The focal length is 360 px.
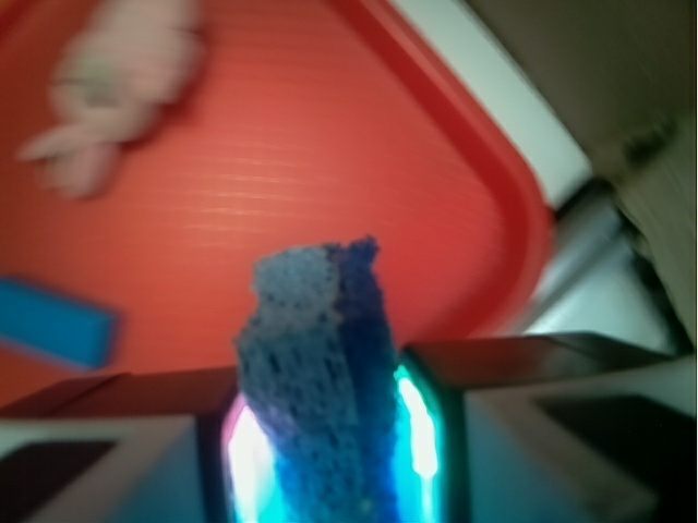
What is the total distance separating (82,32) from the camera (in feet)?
0.53

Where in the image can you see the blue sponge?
(316, 360)

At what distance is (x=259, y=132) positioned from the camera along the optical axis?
0.578ft

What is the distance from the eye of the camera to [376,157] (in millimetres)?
182

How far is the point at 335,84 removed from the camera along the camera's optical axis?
0.18m

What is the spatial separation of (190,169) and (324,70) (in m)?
0.08

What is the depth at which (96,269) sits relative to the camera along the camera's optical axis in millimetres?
174

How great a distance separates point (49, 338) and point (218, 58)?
6.26 inches

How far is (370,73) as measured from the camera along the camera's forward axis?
0.18 meters

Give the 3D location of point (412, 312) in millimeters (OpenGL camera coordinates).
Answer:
(42, -24, -187)

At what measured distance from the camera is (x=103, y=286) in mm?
175

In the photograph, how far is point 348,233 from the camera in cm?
18.2

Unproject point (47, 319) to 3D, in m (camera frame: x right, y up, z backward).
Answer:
(-0.136, -0.025, -0.163)

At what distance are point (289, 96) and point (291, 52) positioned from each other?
0.072ft

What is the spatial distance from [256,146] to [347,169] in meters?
0.05
